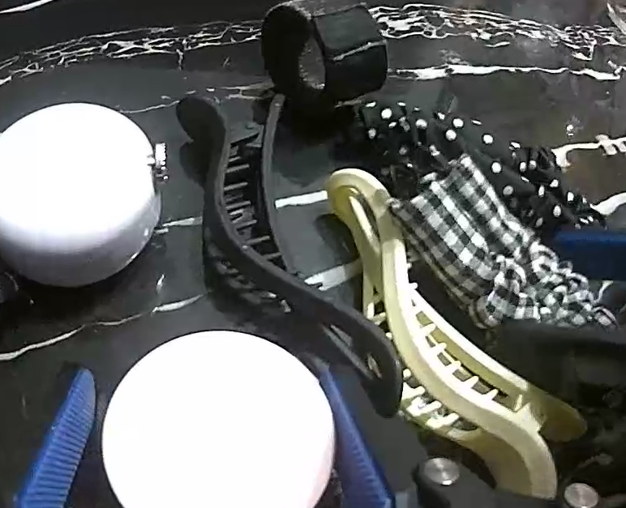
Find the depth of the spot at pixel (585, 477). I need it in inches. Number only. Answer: 5.0
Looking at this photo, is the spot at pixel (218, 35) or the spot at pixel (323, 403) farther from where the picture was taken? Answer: spot at pixel (218, 35)
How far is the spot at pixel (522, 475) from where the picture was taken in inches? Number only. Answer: 4.7
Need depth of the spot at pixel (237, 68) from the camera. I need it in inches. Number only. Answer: 7.6
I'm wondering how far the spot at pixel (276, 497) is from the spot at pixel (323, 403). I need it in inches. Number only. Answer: 0.9
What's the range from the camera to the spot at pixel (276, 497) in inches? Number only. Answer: 3.6
